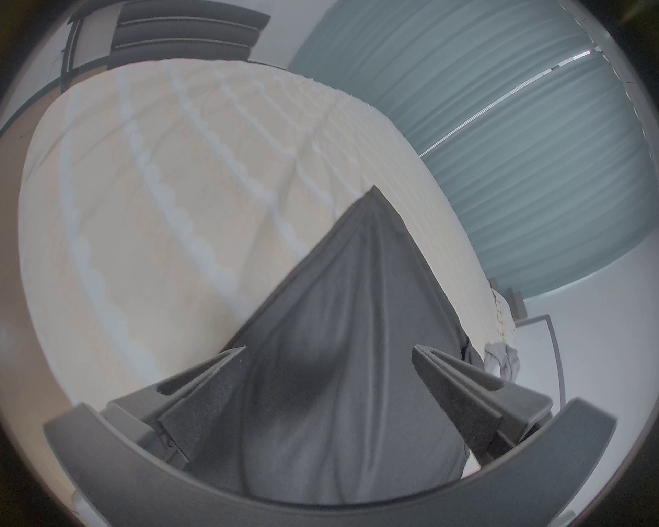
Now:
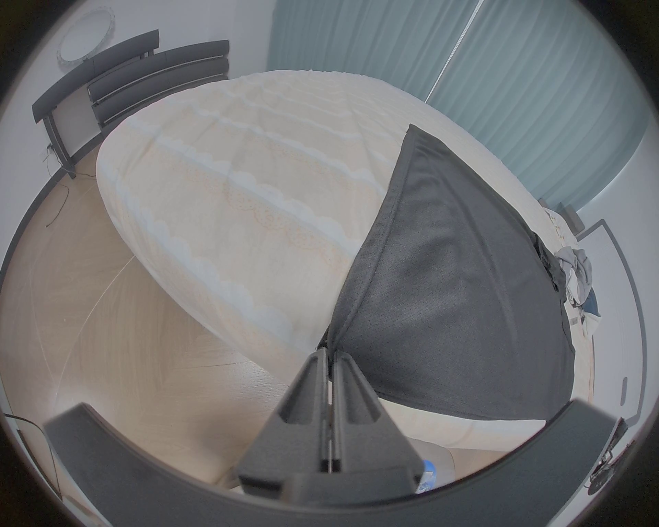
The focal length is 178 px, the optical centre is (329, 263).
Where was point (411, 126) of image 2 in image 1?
[374, 188]
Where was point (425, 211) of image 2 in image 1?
[301, 342]
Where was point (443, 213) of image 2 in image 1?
[334, 342]
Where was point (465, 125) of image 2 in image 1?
[447, 190]
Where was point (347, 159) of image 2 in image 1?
[222, 238]
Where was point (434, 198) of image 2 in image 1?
[332, 316]
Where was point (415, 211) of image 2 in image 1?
[281, 344]
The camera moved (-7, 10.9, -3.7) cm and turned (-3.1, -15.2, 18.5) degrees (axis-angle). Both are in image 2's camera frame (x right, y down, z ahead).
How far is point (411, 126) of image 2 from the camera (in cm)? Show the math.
Match in image 1: (374, 188)
Lens distortion: too large to triangulate
Depth ~ 29.3 cm
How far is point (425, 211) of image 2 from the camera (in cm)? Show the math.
Match in image 1: (301, 342)
Lens distortion: too large to triangulate
Depth ~ 17.3 cm
